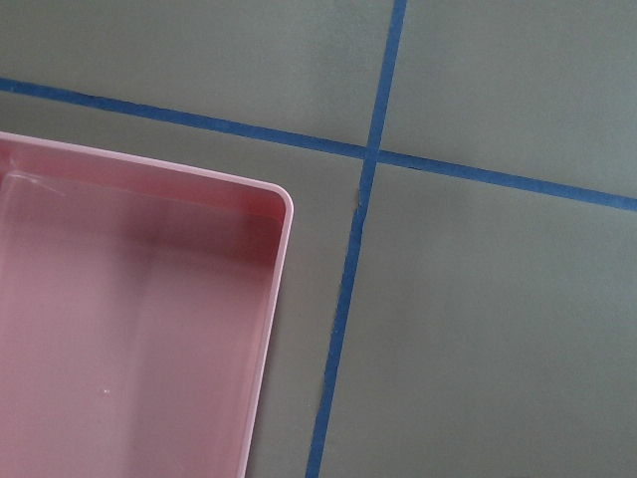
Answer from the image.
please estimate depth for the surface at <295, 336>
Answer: 36.3 cm
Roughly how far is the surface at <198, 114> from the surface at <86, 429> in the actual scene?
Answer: 26.1 cm
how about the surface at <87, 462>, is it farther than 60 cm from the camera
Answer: no
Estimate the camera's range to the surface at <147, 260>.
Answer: 36.1 cm
